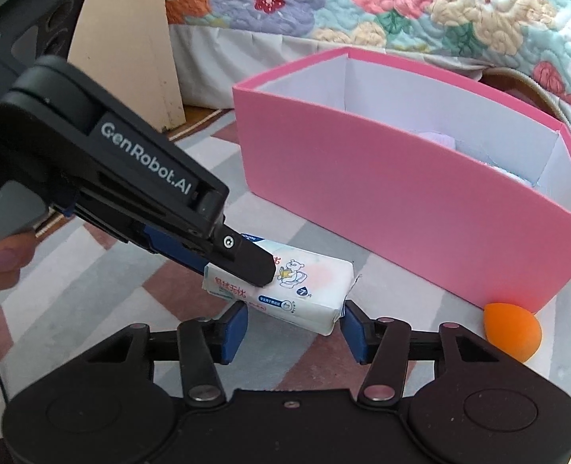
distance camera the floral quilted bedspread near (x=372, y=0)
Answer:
0.303 metres
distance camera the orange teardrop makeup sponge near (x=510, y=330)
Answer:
0.142 metres
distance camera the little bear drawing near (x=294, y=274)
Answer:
0.132 metres
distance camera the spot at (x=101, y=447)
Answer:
0.034 metres
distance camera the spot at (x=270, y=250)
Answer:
0.141 metres
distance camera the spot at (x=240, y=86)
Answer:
0.220 metres
